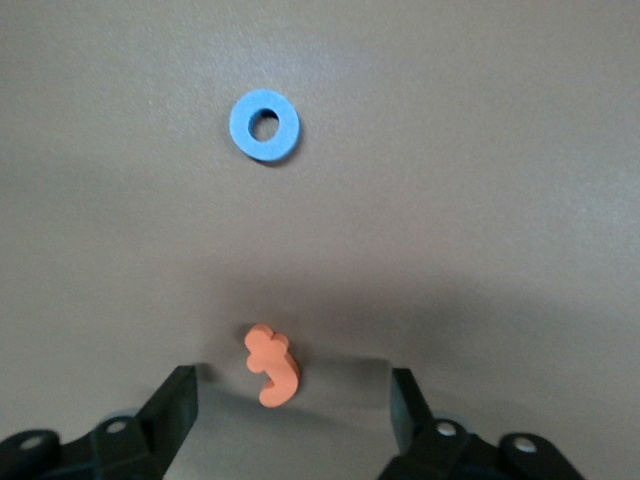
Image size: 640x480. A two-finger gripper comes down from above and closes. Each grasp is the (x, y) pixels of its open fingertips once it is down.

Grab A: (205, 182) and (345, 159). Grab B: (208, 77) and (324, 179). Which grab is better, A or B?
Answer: B

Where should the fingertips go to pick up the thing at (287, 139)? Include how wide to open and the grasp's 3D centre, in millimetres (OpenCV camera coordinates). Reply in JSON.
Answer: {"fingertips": [[220, 168], [314, 88]], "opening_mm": 46, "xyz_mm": [-21, -42, 145]}

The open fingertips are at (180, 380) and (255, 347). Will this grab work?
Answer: No

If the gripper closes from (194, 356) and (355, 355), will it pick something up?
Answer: Yes

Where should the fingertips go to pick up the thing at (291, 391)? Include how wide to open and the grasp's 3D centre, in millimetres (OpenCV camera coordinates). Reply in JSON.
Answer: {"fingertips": [[226, 376], [319, 341]], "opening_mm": 40, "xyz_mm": [-20, 47, 154]}

